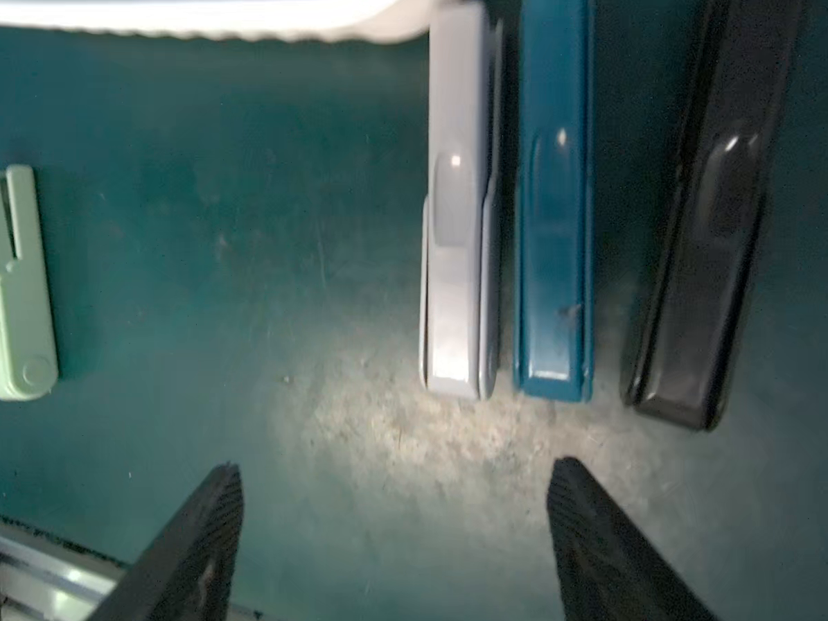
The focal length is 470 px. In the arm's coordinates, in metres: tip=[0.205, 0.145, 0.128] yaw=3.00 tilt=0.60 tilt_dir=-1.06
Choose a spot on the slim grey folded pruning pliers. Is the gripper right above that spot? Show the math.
Slim grey folded pruning pliers: pixel (459, 199)
Spot straight below the gripper: (480, 385)
Error right in the picture ≈ -0.008 m
Error up in the picture ≈ 0.068 m
Picture right, in the arm's axes = (cos(yaw), sin(yaw)) = (cos(3.00), sin(3.00)) = (-0.990, 0.141)
Picture up, in the arm's axes = (-sin(yaw), cos(yaw)) = (-0.141, -0.990)
Move = error right × picture right + error up × picture up = -0.008 × (-0.990, 0.141) + 0.068 × (-0.141, -0.990) = (-0.002, -0.068) m
Target = tip + move = (0.205, 0.145) + (-0.002, -0.068) = (0.203, 0.077) m
Distance to move = √((-0.002)² + (-0.068)²) = 0.068 m
Lined up (within 0.02 m)? 0.068 ≥ 0.02, so no
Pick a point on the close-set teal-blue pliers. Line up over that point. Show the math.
Close-set teal-blue pliers: pixel (553, 185)
Spot straight below the gripper: (480, 385)
Error right in the picture ≈ 0.026 m
Error up in the picture ≈ 0.070 m
Picture right, in the arm's axes = (cos(yaw), sin(yaw)) = (cos(3.00), sin(3.00)) = (-0.990, 0.141)
Picture up, in the arm's axes = (-sin(yaw), cos(yaw)) = (-0.141, -0.990)
Move = error right × picture right + error up × picture up = 0.026 × (-0.990, 0.141) + 0.070 × (-0.141, -0.990) = (-0.036, -0.066) m
Target = tip + move = (0.205, 0.145) + (-0.036, -0.066) = (0.169, 0.079) m
Distance to move = √((-0.036)² + (-0.066)²) = 0.075 m
Lined up before the move (within 0.02 m)? 0.075 ≥ 0.02, so no
